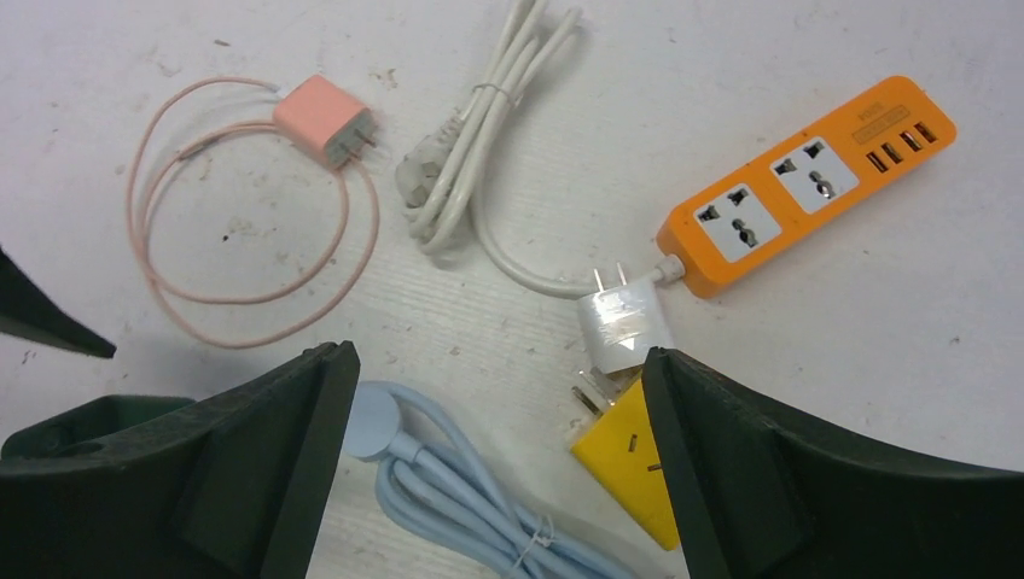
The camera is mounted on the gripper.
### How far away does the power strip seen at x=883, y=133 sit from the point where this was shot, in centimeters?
Roughly 27.6 centimeters.

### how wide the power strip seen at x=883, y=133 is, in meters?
Roughly 0.048 meters.

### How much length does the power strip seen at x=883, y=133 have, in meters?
Roughly 0.161 meters.

